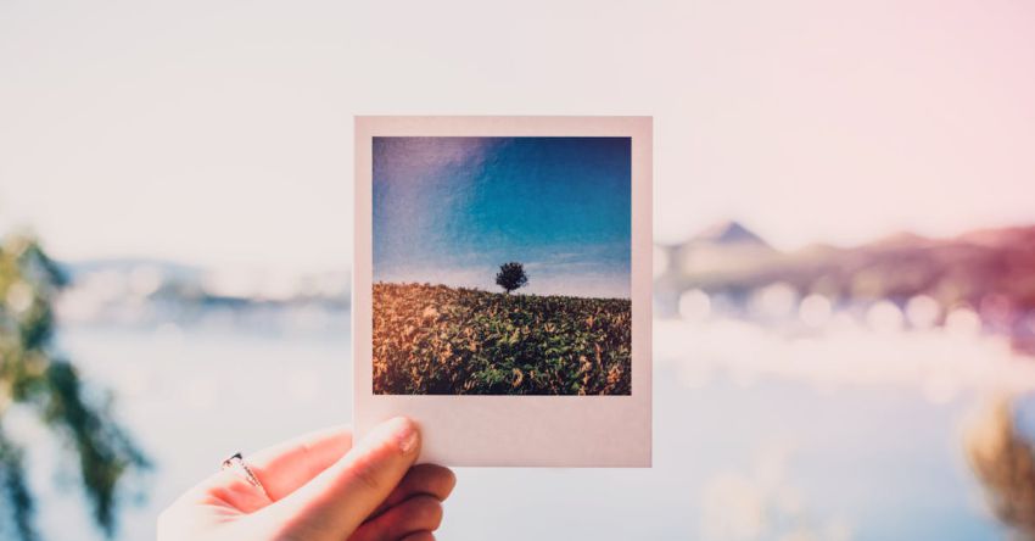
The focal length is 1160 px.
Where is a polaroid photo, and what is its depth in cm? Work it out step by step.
Position in the image: (505, 286)
Opposite edges: (474, 118), (537, 464)
Apparent size = sqrt((537 - 474)^2 + (464 - 118)^2) = 352 px
Physical size ≈ 10.8 cm
Distance = focal length * physical size / apparent size = 1160 * 10.8 / 352 = 35.6 cm
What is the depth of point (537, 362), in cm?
35.3
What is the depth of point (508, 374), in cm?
35.3
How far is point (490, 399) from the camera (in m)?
0.352
